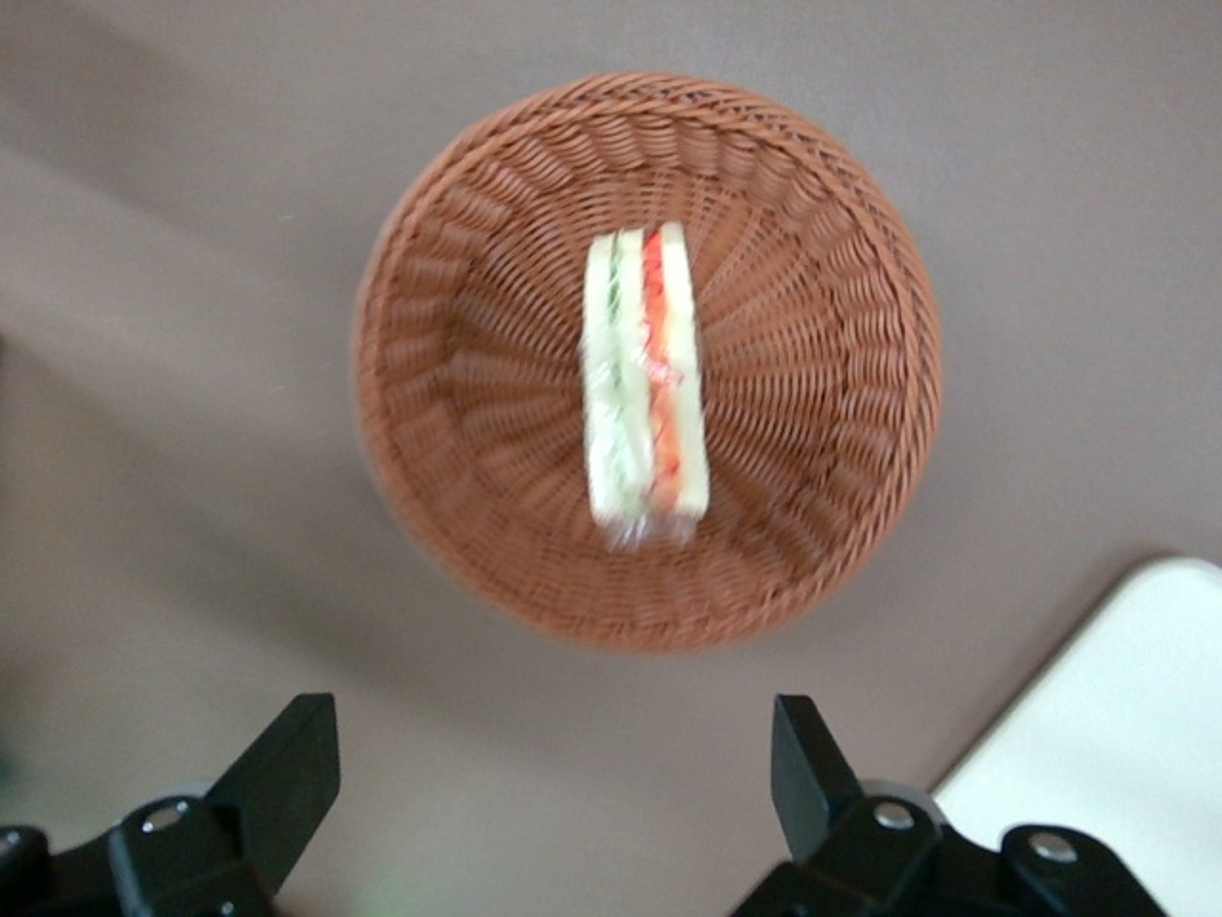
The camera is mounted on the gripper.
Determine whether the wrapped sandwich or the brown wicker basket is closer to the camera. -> wrapped sandwich
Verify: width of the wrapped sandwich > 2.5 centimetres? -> Yes.
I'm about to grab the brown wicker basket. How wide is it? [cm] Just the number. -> 28.7
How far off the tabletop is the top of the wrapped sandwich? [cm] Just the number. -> 12.5
